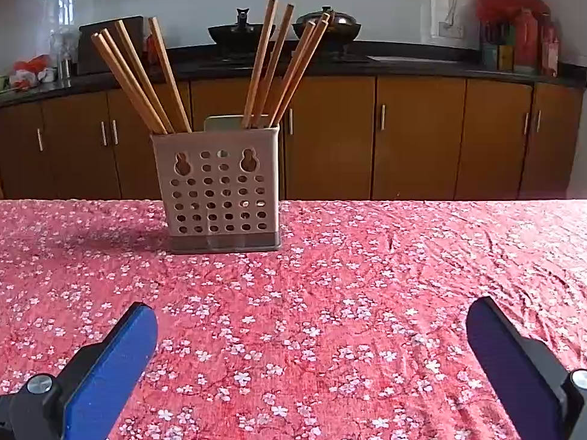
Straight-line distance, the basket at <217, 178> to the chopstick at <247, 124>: three inches.
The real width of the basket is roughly five inches.
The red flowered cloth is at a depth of eight inches.
